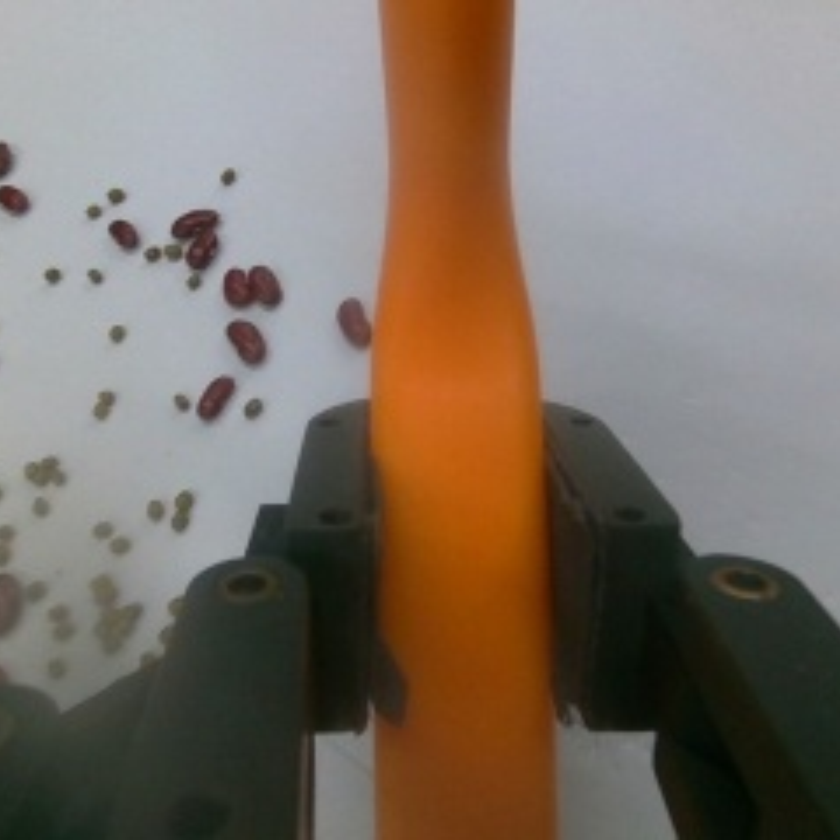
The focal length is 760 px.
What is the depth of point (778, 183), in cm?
23.1
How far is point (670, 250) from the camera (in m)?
0.225
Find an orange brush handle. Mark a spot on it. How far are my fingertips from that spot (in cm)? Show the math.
Where the fingertips would meet: pixel (440, 462), depth ~ 11.2 cm
Orange brush handle: pixel (467, 775), depth ~ 8.0 cm
Forward = object depth - fingertip depth = 8.0 - 11.2 = -3.2 cm
Right of the fingertips ~ 0.0 cm
Down from the fingertips ~ 3.1 cm
Total distance = sqrt(forward**2 + right**2 + down**2) = sqrt((-3.2)**2 + 0.0**2 + 3.1**2) = 4.5 cm
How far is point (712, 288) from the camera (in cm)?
21.6
